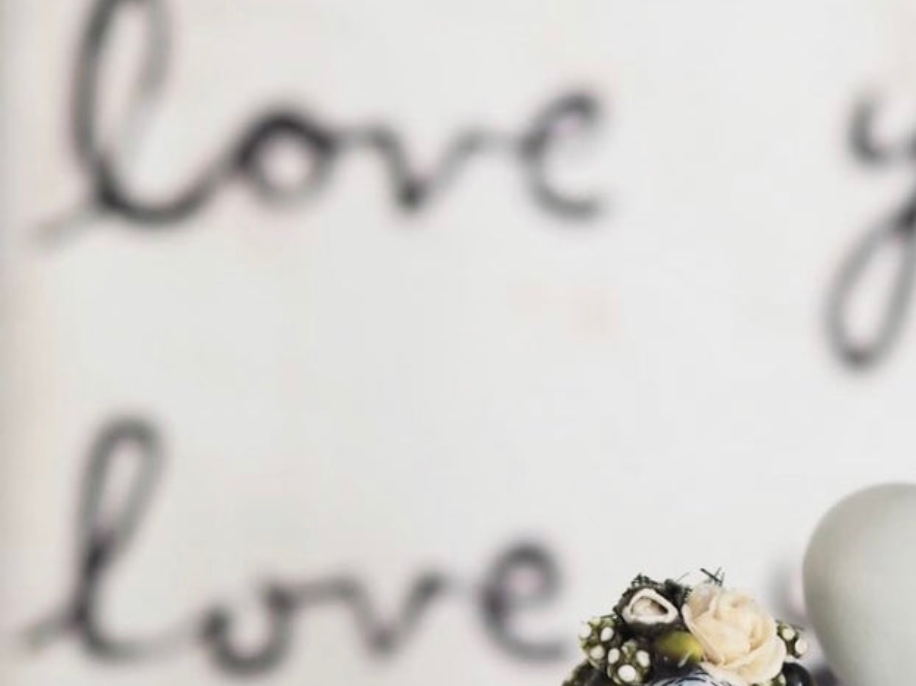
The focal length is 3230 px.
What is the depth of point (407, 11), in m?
0.622
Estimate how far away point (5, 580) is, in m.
0.602
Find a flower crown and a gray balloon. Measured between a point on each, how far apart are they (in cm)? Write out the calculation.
Flower crown: at (682, 645), depth ≈ 49.3 cm
Gray balloon: at (897, 593), depth ≈ 49.7 cm
Offset in the image plane ≈ 3.4 cm
Depth offset = 49.7 - 49.3 = 0.4 cm
Distance = √(offset in the image plane² + depth offset²) = √(3.4² + 0.4²) = 3.4 cm
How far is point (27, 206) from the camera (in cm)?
60.9
